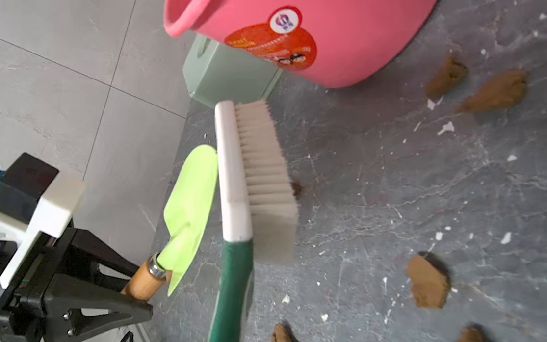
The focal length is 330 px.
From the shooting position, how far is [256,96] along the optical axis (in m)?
0.471

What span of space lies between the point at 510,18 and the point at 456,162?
0.095m

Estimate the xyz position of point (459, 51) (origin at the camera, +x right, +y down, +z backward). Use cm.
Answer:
(13.5, -8.2, -27.3)

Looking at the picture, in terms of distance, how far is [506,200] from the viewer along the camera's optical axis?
21.8 centimetres

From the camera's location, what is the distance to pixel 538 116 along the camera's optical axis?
0.220 meters

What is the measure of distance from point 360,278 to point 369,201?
0.060 m

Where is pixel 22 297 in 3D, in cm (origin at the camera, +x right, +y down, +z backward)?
(-17.6, 8.3, -20.4)

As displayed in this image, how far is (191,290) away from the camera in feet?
1.657

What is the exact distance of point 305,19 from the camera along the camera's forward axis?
25.8cm

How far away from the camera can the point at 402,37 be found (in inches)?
11.69

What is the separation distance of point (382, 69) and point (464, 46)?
69 mm

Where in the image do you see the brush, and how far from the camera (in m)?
(260,174), 0.132 m

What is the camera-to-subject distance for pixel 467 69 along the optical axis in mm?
263

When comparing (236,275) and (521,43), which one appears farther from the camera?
(521,43)

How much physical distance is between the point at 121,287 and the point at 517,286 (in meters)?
0.273

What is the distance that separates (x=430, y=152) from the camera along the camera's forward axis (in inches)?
10.44

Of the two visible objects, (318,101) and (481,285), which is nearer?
(481,285)
